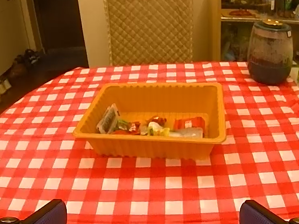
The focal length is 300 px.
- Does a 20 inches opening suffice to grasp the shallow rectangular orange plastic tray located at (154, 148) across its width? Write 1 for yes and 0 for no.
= 1
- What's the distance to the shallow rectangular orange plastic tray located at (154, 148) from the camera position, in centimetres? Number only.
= 54.3
